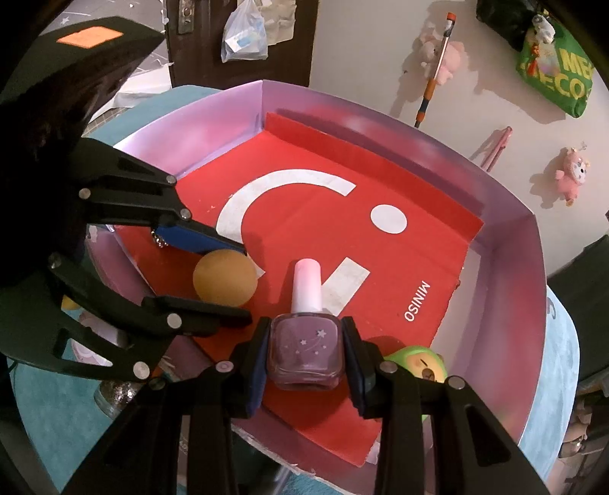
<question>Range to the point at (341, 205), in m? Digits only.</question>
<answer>0.191</answer>
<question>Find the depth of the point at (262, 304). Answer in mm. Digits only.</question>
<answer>141</answer>
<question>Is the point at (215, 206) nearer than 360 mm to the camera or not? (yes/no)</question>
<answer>Yes.</answer>
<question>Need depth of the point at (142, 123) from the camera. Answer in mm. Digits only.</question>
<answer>285</answer>
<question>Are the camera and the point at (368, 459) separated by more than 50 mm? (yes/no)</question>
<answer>Yes.</answer>
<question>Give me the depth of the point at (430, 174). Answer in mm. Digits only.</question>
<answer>175</answer>
